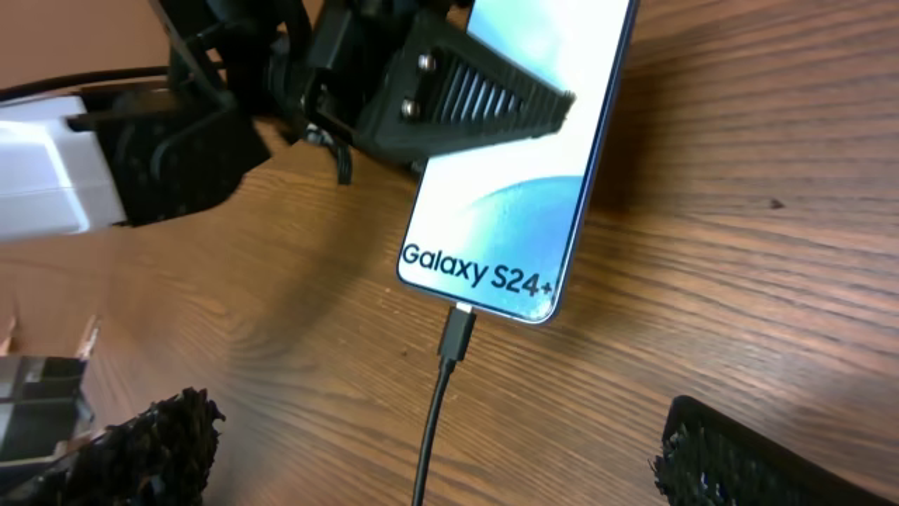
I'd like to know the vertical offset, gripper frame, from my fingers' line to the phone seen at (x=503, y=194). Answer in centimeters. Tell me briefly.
Approximately 1.5 centimetres up.
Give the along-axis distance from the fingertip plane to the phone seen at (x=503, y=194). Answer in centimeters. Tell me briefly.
About 10.5 centimetres.
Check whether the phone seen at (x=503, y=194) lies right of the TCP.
Yes
